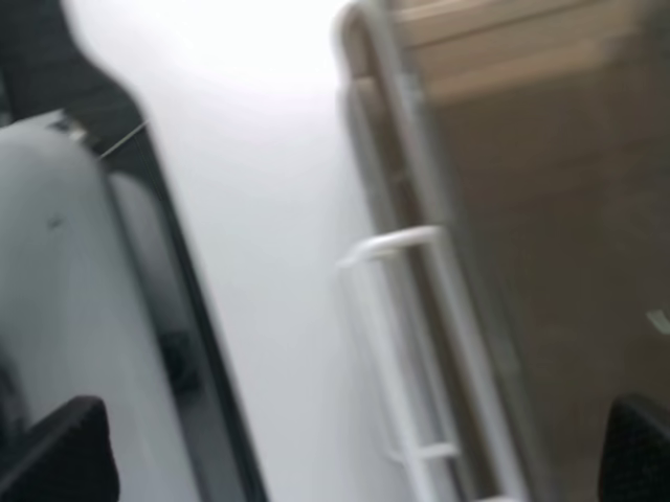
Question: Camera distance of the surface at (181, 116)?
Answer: about 38.5 centimetres

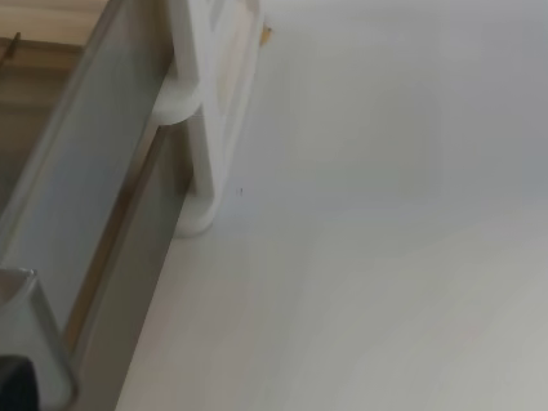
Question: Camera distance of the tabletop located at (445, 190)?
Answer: about 48.7 centimetres

